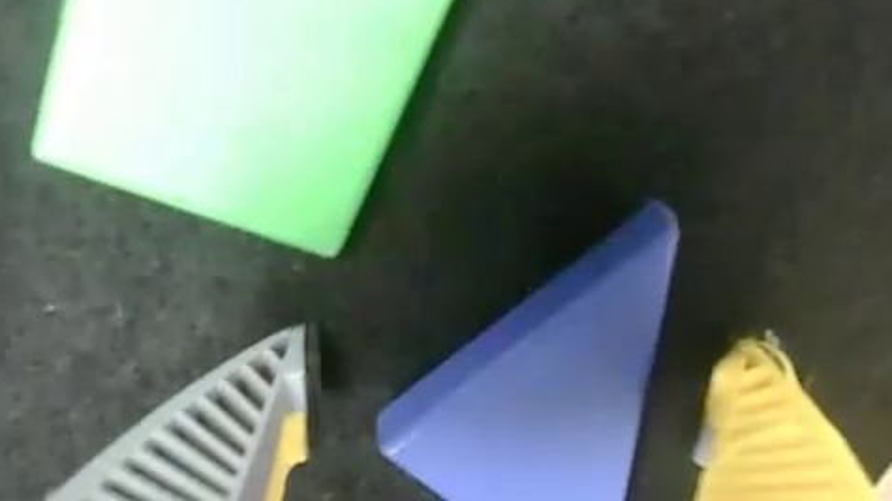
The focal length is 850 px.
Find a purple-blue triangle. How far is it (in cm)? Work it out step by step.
Pixel: (521, 428)
Opposite edges: (441, 365), (642, 406)
Apparent span = √((642 - 441)² + (406 - 365)²) = 205 px
Actual span ≈ 2.5 cm
Distance = focal length × actual span / apparent span = 850 × 2.5 / 205 = 10.4 cm
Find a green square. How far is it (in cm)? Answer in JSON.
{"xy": [250, 23], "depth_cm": 8.2}
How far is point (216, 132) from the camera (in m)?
0.087
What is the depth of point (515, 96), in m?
0.095
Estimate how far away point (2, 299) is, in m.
0.108
